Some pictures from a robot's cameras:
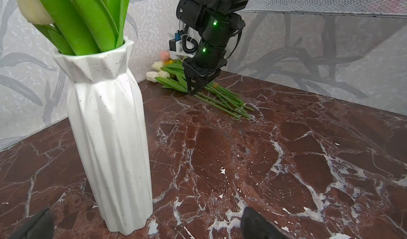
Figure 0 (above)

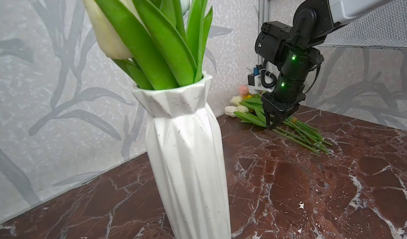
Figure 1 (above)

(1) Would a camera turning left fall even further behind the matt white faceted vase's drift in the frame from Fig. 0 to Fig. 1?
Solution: yes
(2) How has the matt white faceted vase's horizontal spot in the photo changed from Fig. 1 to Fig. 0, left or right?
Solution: left
